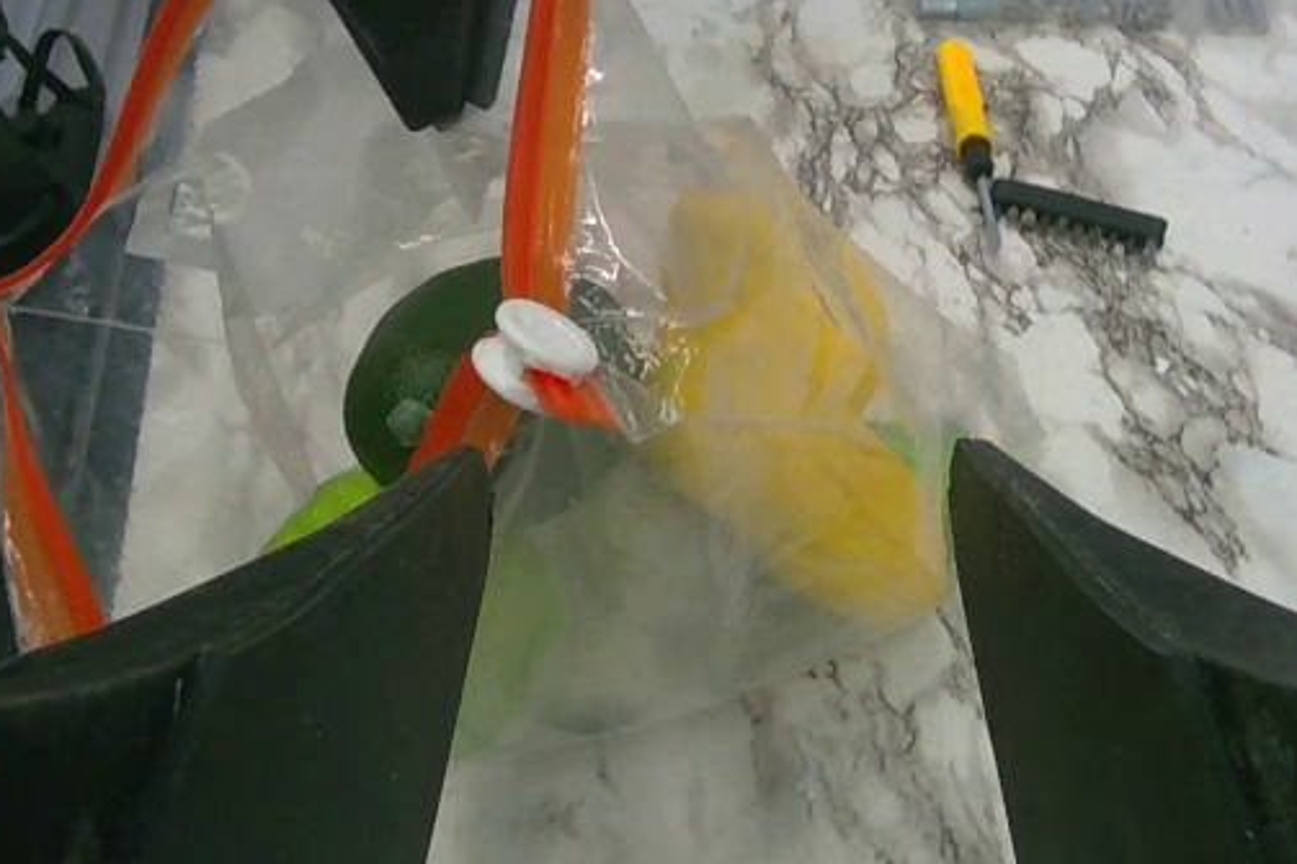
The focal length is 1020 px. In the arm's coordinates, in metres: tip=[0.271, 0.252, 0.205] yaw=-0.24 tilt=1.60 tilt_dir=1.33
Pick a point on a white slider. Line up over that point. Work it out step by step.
White slider: at (532, 341)
Where the gripper would land: (743, 841)
Gap right in the picture ≈ -0.024 m
Gap up in the picture ≈ 0.007 m
Picture right, in the arm's axes = (cos(yaw), sin(yaw)) = (cos(-0.24), sin(-0.24)) = (0.971, -0.238)
Picture up, in the arm's axes = (-sin(yaw), cos(yaw)) = (0.238, 0.971)
Move = gap right × picture right + gap up × picture up = -0.024 × (0.971, -0.238) + 0.007 × (0.238, 0.971) = (-0.022, 0.013) m
Goal = tip + move = (0.271, 0.252) + (-0.022, 0.013) = (0.249, 0.265) m
Length of the move = √((-0.022)² + 0.013²) = 0.026 m
Lined up to begin with (within 0.02 m)? 0.026 ≥ 0.02, so no
